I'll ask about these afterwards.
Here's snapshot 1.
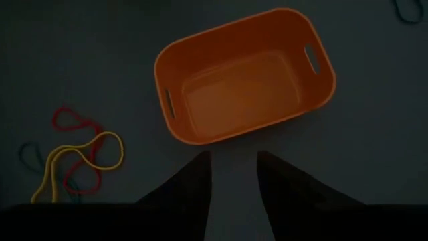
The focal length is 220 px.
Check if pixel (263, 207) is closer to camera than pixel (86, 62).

Yes

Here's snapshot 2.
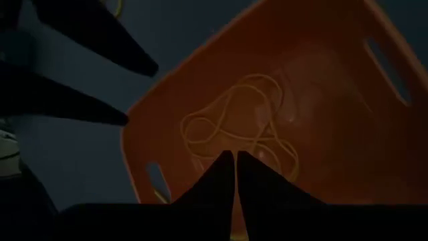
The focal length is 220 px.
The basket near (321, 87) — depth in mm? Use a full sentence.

Looking through the camera, the basket near (321, 87) is about 140 millimetres away.

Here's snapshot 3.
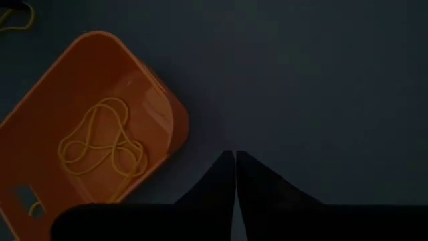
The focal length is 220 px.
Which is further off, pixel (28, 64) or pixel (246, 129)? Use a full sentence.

Of pixel (28, 64) and pixel (246, 129), the more distant from the viewpoint is pixel (28, 64).

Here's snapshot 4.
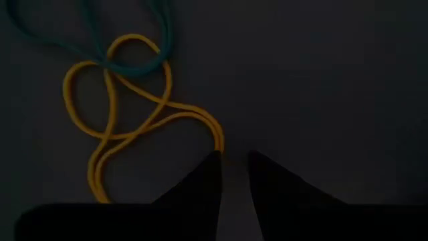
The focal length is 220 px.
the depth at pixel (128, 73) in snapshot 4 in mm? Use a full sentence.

Relative to the camera, pixel (128, 73) in snapshot 4 sits at a depth of 98 millimetres.

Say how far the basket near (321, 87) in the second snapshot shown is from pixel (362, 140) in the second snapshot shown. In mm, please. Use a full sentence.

Pixel (362, 140) in the second snapshot shown lies at a distance from the basket near (321, 87) in the second snapshot shown of about 41 millimetres.

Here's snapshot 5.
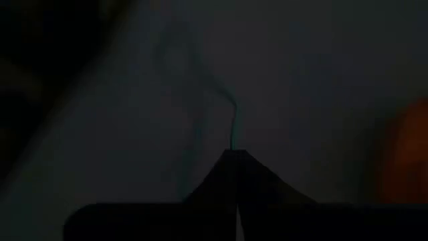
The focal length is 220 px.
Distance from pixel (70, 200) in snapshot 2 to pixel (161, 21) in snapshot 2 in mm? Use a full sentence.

The segment joining pixel (161, 21) in snapshot 2 and pixel (70, 200) in snapshot 2 has a length of 277 millimetres.

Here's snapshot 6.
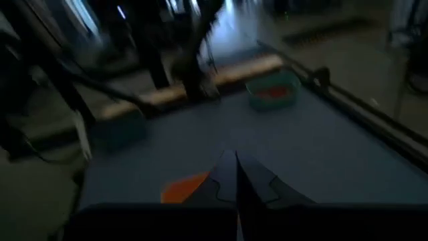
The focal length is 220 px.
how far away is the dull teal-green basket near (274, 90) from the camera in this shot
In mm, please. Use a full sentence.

The camera depth at the dull teal-green basket near (274, 90) is 716 millimetres.

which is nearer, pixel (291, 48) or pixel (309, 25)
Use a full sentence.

Looking at pixel (291, 48) and pixel (309, 25), the camera sits closer to pixel (291, 48).

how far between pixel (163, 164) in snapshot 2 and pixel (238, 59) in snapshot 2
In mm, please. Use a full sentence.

The distance separating pixel (163, 164) in snapshot 2 and pixel (238, 59) in snapshot 2 is roughly 112 millimetres.

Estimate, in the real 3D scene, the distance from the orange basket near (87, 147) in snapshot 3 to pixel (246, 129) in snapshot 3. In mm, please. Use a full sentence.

A straight line from the orange basket near (87, 147) in snapshot 3 to pixel (246, 129) in snapshot 3 would be 153 millimetres long.

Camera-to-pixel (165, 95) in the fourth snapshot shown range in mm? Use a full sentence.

Relative to the camera, pixel (165, 95) in the fourth snapshot shown sits at a depth of 99 millimetres.

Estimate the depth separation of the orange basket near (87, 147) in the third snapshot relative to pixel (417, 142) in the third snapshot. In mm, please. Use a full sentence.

Relative to pixel (417, 142) in the third snapshot, the orange basket near (87, 147) in the third snapshot is further back by 56 millimetres.

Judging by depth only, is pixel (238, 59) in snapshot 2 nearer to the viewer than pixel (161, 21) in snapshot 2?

Yes

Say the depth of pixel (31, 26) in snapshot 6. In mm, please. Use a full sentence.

The z-distance from the camera to pixel (31, 26) in snapshot 6 is 527 millimetres.

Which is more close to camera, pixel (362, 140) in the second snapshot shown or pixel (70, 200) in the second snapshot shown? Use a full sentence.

Checking pixel (362, 140) in the second snapshot shown against pixel (70, 200) in the second snapshot shown, the one with less depth is pixel (362, 140) in the second snapshot shown.

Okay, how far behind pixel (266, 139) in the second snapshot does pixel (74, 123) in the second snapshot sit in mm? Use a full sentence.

The distance from the camera to pixel (74, 123) in the second snapshot exceeds that to pixel (266, 139) in the second snapshot by 132 millimetres.

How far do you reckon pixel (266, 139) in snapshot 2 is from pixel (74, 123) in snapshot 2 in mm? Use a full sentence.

The 3D distance between pixel (266, 139) in snapshot 2 and pixel (74, 123) in snapshot 2 comes to 265 millimetres.

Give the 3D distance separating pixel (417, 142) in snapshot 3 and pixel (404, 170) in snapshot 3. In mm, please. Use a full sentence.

distance from pixel (417, 142) in snapshot 3 to pixel (404, 170) in snapshot 3 is roughly 22 millimetres

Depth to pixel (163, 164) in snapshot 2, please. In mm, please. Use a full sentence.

The camera is separated from pixel (163, 164) in snapshot 2 by 195 millimetres.

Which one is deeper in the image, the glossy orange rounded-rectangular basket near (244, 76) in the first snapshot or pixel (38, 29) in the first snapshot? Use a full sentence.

In terms of distance to the camera, between pixel (38, 29) in the first snapshot and the glossy orange rounded-rectangular basket near (244, 76) in the first snapshot the larger belongs to pixel (38, 29) in the first snapshot.

